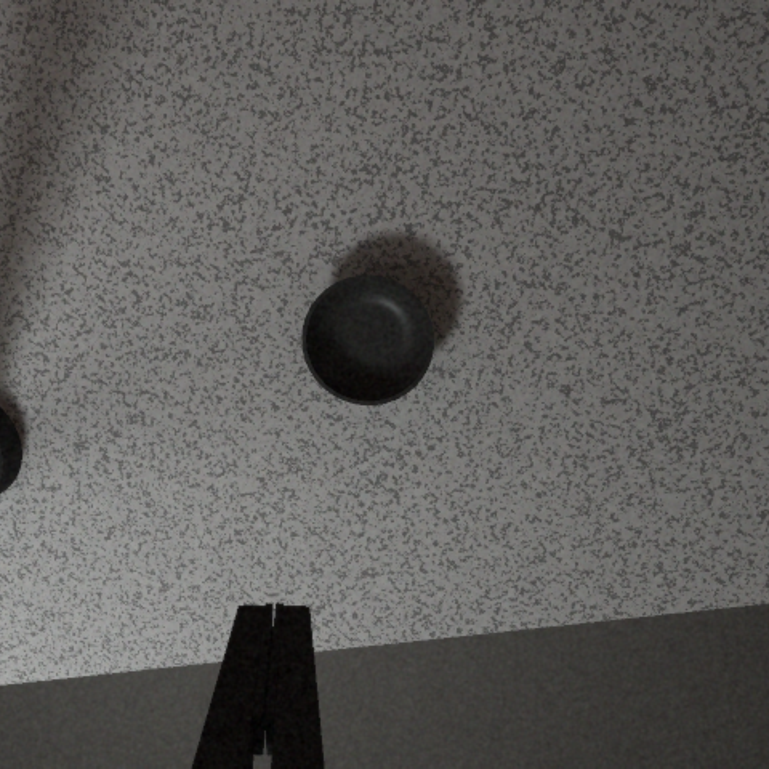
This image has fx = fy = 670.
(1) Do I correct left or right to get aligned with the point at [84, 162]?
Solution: left
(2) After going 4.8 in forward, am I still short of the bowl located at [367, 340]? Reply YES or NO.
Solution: YES
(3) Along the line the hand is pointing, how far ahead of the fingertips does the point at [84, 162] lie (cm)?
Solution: approximately 34.5 cm
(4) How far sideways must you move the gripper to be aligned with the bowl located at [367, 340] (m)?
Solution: right 0.041 m
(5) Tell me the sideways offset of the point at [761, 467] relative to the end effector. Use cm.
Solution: right 29.3 cm
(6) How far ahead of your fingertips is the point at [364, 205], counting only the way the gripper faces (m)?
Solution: approximately 0.312 m
